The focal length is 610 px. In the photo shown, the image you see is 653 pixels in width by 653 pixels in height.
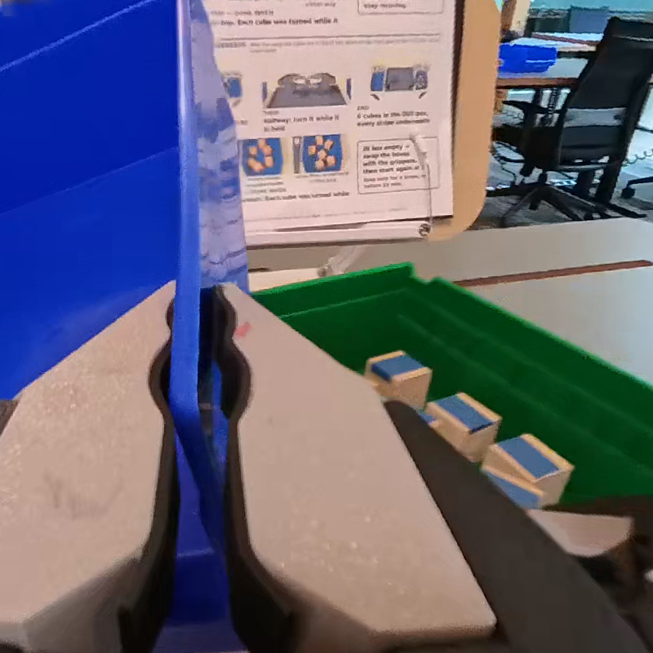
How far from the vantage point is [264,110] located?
538 mm

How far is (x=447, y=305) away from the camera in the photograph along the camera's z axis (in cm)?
57.1

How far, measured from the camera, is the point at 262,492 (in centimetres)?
7.9

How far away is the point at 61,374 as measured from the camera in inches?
3.66

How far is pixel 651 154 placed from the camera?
4745 millimetres

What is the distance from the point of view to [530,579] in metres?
0.07

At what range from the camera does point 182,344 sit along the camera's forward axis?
0.11 metres

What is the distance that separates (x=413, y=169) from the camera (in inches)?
23.85

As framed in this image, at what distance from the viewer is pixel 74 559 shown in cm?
6.5
